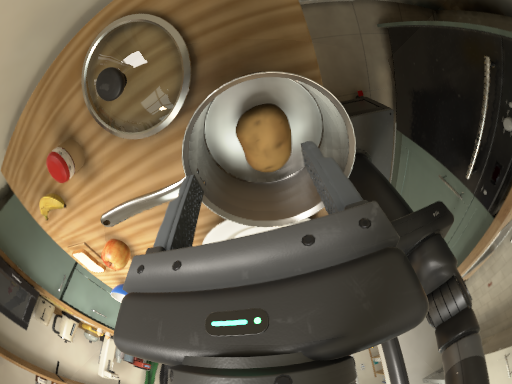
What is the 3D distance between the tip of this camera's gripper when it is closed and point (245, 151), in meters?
0.086

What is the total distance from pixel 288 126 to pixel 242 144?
0.191ft

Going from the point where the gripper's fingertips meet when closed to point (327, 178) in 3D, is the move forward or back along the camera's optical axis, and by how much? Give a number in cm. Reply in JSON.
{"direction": "back", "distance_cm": 5.1}

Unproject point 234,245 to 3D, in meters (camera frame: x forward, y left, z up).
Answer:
(0.069, 0.008, -0.020)

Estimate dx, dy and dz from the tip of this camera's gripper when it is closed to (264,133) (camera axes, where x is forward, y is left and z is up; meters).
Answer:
(0.052, -0.015, 0.045)

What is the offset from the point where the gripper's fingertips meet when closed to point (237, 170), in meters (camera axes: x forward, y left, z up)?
(0.139, 0.022, 0.014)

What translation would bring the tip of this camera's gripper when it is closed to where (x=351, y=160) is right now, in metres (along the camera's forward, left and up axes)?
(0.037, -0.108, 0.015)

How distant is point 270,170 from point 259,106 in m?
0.082

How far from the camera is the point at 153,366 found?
4.451ft

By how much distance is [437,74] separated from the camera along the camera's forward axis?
0.431 meters

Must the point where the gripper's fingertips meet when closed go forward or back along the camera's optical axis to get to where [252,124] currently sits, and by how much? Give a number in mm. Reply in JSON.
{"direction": "forward", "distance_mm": 52}

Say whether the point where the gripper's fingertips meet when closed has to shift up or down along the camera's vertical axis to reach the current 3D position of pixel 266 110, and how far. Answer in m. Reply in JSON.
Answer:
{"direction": "up", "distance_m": 0.070}

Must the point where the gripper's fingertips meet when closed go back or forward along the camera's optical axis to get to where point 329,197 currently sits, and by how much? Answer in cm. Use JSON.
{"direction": "back", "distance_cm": 5.8}

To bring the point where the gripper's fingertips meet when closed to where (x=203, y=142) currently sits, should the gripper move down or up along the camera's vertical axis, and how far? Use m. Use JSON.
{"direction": "up", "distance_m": 0.048}

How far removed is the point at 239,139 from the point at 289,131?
6.0cm

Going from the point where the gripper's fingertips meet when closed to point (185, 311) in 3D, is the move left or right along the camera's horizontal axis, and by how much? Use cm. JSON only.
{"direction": "left", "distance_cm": 1.7}

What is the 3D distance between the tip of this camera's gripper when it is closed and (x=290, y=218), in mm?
115

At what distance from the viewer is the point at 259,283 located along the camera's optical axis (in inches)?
2.22

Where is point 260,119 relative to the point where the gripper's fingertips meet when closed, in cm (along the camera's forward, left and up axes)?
(4.8, -1.0, 6.0)

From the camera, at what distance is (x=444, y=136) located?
533mm
